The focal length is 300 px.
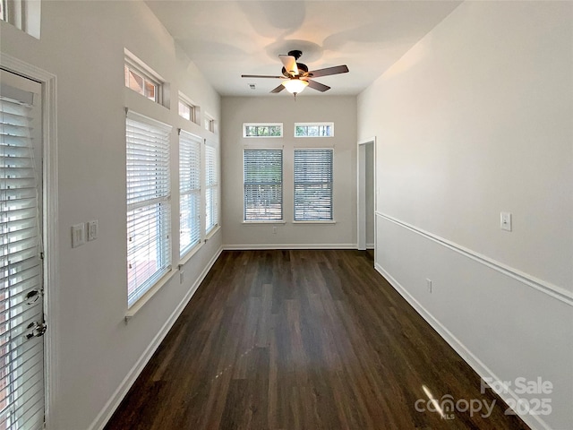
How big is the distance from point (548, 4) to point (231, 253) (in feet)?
18.0

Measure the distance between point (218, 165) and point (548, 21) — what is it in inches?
199

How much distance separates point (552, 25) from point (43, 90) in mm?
2709

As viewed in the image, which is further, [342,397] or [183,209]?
[183,209]

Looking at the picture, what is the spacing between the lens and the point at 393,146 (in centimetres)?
425

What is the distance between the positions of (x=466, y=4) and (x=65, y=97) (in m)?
3.05

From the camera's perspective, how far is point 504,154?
2113 millimetres

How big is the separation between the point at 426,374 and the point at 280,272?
2813mm

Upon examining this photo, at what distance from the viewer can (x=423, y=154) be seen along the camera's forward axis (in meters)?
3.36

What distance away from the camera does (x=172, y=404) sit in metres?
2.04

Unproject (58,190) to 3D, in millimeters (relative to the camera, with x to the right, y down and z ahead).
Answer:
(-1129, -122, 1495)

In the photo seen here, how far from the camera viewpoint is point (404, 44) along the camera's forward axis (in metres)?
3.53

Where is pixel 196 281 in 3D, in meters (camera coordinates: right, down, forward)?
(-1.24, 0.92, 4.18)

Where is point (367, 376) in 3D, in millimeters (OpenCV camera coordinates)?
(626, 1249, 2332)

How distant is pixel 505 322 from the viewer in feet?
6.93

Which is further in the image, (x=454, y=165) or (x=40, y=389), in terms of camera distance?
(x=454, y=165)

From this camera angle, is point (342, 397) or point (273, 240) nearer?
point (342, 397)

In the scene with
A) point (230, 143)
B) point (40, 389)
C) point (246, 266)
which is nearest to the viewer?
point (40, 389)

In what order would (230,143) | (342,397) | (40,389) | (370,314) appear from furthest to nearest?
(230,143) > (370,314) > (342,397) > (40,389)

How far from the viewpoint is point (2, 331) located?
3.97 feet

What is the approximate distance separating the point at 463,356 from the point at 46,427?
2.87 m

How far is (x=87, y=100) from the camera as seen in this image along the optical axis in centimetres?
173

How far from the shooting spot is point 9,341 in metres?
1.23
